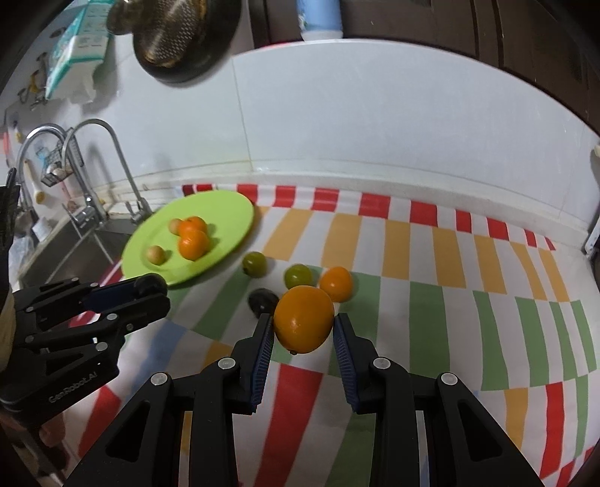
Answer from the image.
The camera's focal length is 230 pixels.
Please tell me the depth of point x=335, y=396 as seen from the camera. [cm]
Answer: 15.2
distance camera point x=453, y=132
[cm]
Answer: 23.0
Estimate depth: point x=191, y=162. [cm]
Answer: 38.4
